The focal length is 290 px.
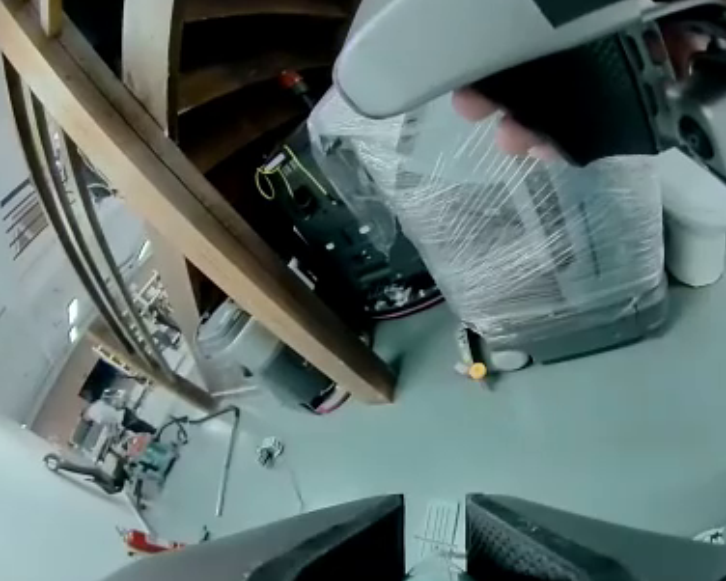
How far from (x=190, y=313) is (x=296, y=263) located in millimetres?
656

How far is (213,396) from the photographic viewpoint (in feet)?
8.576

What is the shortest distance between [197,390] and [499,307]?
274.8cm

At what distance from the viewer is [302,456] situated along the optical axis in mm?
1398

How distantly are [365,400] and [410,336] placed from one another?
1.366ft

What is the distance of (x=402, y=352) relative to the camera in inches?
58.06

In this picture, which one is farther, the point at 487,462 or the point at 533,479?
the point at 487,462

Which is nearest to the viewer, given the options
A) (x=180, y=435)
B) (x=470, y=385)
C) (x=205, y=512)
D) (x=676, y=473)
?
(x=676, y=473)

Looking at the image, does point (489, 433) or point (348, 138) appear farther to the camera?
point (489, 433)

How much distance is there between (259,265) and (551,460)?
3.689 ft

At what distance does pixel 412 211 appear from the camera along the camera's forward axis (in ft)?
2.403

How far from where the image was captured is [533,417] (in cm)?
80.6

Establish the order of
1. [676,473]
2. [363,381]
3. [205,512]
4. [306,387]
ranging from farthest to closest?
[205,512] > [306,387] > [363,381] > [676,473]

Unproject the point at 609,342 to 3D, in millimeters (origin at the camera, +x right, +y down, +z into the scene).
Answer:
(814, 140, 747)

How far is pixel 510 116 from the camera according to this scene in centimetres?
10.2

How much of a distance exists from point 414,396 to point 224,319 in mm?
893

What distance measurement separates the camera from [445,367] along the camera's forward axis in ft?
3.997

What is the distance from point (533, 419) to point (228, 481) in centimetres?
194.3

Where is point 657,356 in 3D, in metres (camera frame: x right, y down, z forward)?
(0.968, 0.170, 0.647)

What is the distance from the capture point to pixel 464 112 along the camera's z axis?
0.111 m

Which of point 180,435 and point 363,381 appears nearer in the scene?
point 363,381

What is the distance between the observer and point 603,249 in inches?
23.52

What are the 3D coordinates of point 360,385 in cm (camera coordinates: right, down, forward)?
(-2.2, 40.1, 121.8)
